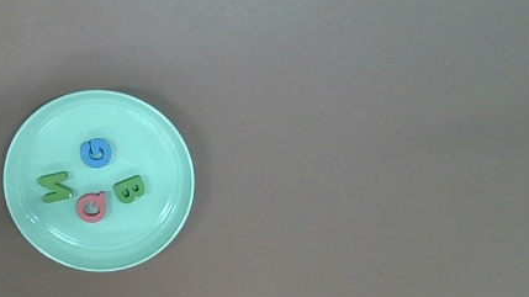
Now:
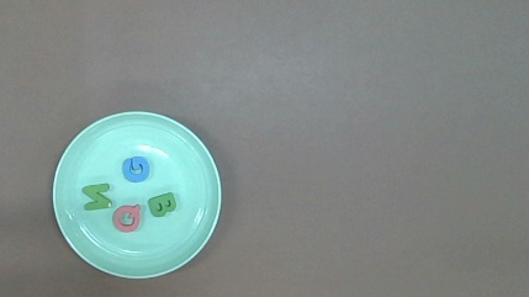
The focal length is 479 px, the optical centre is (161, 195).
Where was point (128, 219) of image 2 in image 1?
[93, 208]
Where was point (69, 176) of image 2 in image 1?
[21, 169]
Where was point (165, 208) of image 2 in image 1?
[133, 193]
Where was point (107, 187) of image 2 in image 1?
[66, 176]
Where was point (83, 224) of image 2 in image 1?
[43, 219]
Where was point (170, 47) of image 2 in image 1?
[122, 5]
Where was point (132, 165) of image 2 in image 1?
[91, 149]
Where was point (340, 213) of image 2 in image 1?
[325, 180]
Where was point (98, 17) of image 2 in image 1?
out of view
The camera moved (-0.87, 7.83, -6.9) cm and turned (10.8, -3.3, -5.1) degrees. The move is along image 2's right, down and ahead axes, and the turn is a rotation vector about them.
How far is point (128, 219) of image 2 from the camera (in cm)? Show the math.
Same point in image 1: (93, 208)
Lens distortion: small
Corrected for the turn = (93, 208) rotated by (-10.8, 3.3, 5.1) degrees = (115, 294)
Parallax in y = 294 − 219 = 75 px
Pixels from centre = 294 − 195 = 99 px
Depth = (focal length × move down − pixels from centre × move ahead) / parallax = (479 × 7.83 − 99 × (-6.9)) / 75 = (3750.57 − (-683.1)) / 75 = 4433.67 / 75 = 59.1 cm
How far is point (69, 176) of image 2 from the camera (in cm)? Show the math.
Same point in image 1: (21, 169)
Lens distortion: small
Corrected for the turn = (21, 169) rotated by (-10.8, 3.3, 5.1) degrees = (49, 248)
Parallax in y = 248 − 176 = 72 px
Pixels from centre = 248 − 195 = 53 px
Depth = (focal length × move down − pixels from centre × move ahead) / parallax = (479 × 7.83 − 53 × (-6.9)) / 72 = (3750.57 − (-365.7)) / 72 = 4116.27 / 72 = 57.2 cm
